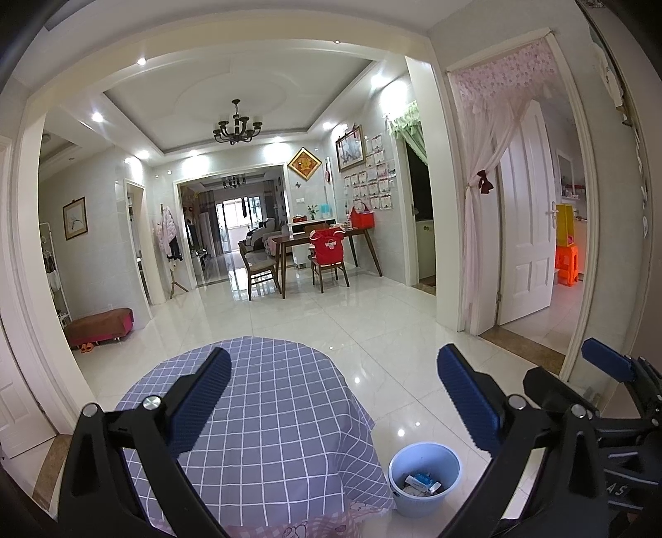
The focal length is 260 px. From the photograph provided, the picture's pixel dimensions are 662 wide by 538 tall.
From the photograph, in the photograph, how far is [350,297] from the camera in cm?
298.8

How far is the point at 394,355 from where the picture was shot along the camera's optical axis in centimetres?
172.3

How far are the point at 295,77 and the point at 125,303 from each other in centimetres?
365.5

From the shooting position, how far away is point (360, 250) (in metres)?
3.963

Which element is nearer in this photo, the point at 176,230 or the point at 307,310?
the point at 307,310

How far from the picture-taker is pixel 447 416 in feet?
3.532

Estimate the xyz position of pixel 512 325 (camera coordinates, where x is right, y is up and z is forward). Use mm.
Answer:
(1497, -374, 1712)

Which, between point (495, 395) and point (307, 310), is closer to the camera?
point (495, 395)

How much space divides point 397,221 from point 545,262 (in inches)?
70.25

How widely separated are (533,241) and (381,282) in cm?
204.7

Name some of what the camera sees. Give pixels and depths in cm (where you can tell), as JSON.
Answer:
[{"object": "purple checked cloth", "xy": [265, 414], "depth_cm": 42.4}, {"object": "light blue bin", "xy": [424, 478], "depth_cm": 68.9}, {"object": "low red bench", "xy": [99, 326]}, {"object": "pink curtain", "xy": [475, 224], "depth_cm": 149.7}]

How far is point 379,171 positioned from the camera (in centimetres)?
305.8

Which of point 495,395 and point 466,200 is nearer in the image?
point 495,395

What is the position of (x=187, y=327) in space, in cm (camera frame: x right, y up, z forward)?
(-173.1, -56.9, 263.7)

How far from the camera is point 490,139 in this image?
1249 mm

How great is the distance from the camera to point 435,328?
1985 mm

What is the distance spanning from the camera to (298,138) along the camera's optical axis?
425.0 cm

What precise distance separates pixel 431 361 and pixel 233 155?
465.2 cm
